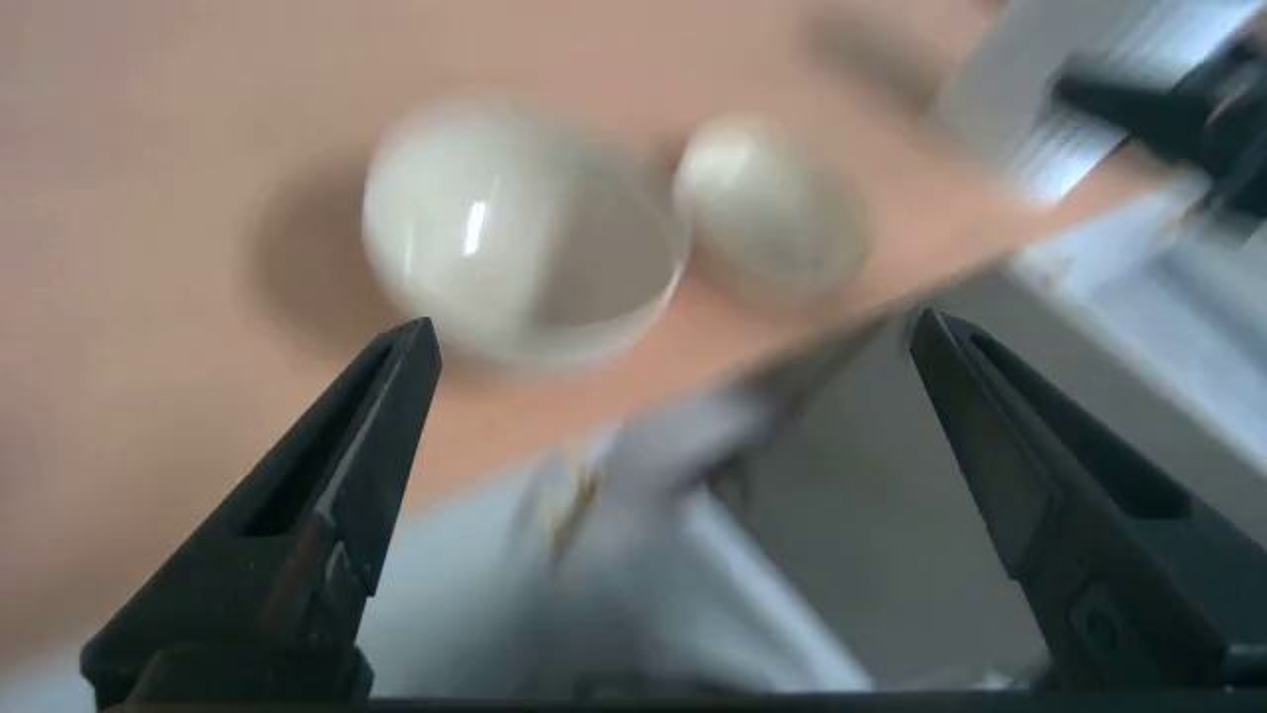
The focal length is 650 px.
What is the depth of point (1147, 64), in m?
0.450
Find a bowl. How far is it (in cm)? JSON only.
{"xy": [529, 238], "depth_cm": 33.5}
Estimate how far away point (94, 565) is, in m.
0.229
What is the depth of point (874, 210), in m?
0.482
